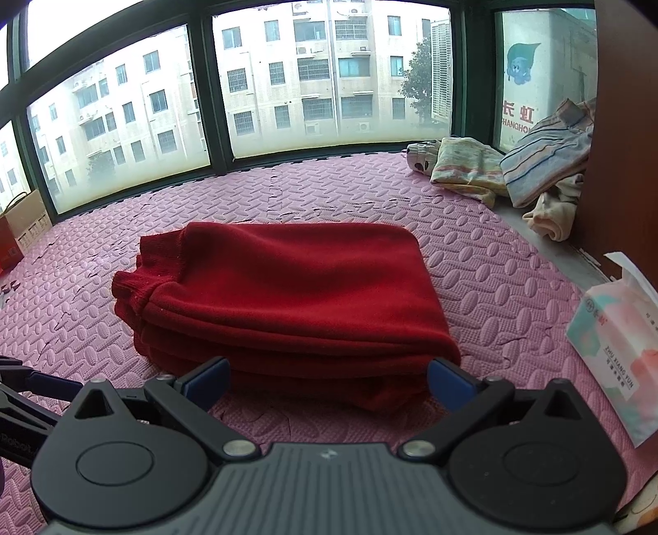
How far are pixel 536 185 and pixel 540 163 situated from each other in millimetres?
39

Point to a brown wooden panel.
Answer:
(625,144)

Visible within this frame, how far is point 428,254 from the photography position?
12.51 inches

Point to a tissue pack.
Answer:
(612,350)

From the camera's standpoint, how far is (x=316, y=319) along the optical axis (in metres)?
0.172

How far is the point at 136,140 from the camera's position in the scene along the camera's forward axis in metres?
0.605

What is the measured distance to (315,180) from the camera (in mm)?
536

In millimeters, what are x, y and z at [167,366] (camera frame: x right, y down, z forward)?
(-119, 60, 199)

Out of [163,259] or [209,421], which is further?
[163,259]

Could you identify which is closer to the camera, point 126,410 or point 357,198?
point 126,410

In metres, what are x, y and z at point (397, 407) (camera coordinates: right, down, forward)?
(0.041, 0.073, 0.169)

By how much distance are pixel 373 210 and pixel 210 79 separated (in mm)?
485

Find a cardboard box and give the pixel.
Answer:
(24, 222)

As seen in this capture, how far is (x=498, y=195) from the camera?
419 mm

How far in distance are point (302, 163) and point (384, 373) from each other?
0.576 metres

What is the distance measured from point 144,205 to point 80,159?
1.102 feet

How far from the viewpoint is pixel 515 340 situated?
211mm

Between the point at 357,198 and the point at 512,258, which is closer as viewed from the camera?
the point at 512,258

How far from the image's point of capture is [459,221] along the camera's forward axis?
37.0 cm

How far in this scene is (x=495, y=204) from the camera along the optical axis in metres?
0.415
